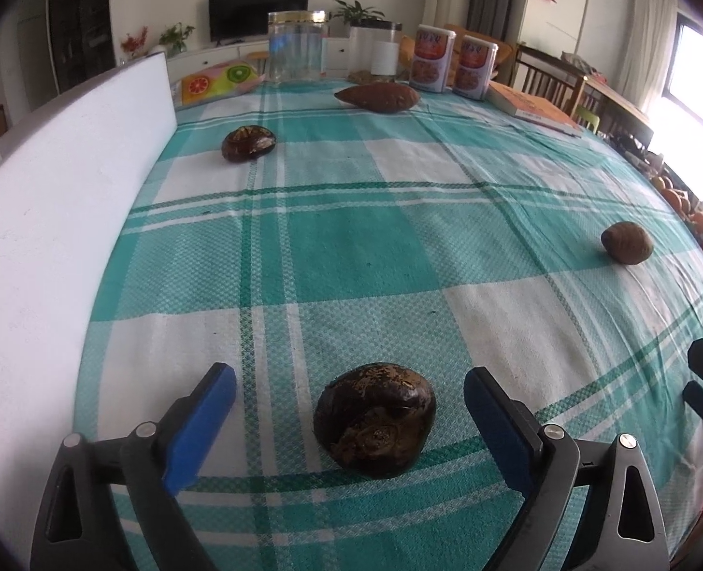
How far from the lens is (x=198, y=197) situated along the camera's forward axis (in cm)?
18.6

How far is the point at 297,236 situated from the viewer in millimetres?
167

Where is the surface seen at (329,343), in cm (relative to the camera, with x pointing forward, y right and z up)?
(12.8, -1.0, -2.5)

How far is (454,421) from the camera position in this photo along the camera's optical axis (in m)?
0.109

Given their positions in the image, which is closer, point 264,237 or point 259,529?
point 259,529

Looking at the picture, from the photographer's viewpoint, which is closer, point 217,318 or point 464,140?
point 217,318

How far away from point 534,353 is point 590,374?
43 millimetres

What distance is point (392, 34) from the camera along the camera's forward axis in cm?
33.9

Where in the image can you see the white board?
(63, 197)

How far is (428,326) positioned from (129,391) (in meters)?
0.143

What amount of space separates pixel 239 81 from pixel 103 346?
1.257 feet

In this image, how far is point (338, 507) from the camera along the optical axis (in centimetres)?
8.6

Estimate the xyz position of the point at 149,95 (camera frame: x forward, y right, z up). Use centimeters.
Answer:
(18.4, -18.5, 17.4)

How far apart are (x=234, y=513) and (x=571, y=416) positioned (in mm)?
155

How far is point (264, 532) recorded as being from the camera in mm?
76

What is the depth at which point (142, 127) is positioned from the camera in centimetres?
18.4

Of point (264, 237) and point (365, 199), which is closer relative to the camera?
point (264, 237)

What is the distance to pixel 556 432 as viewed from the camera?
64 mm

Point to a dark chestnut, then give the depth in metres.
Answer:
(374, 419), 0.084 metres
